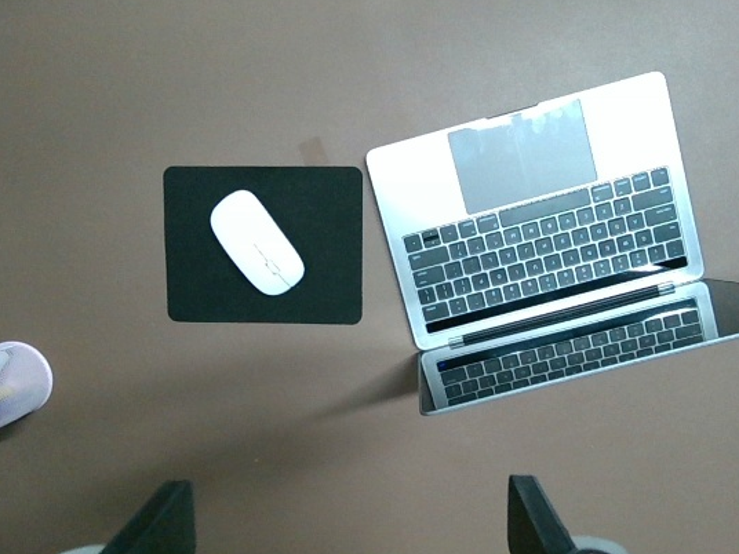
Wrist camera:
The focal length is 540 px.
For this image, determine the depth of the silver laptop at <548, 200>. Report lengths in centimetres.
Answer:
52.8
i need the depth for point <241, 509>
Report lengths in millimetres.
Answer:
586
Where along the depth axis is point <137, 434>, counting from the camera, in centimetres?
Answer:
58.6
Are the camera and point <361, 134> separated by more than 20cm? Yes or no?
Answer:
Yes
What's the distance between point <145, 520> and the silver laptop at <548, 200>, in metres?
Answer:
0.483
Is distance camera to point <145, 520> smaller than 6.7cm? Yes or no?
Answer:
No
